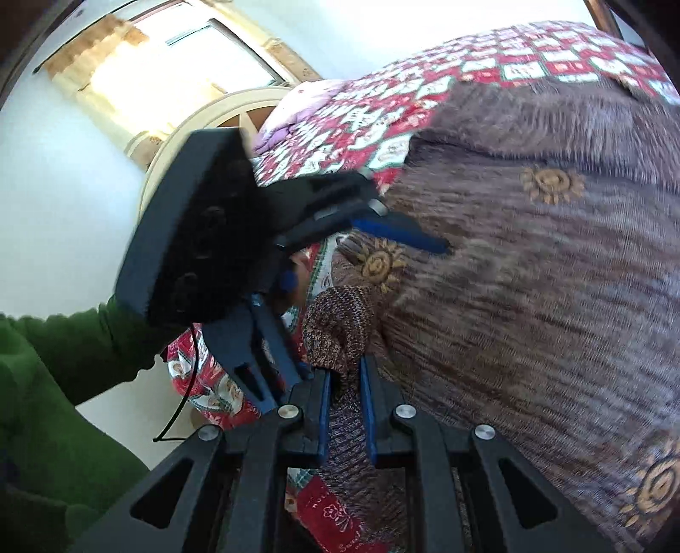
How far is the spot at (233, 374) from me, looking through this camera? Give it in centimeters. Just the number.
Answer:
13.8
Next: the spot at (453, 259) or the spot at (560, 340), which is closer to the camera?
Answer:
spot at (560, 340)
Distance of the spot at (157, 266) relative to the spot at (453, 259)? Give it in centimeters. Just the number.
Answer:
17.0
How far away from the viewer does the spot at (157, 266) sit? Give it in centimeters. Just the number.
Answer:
7.4
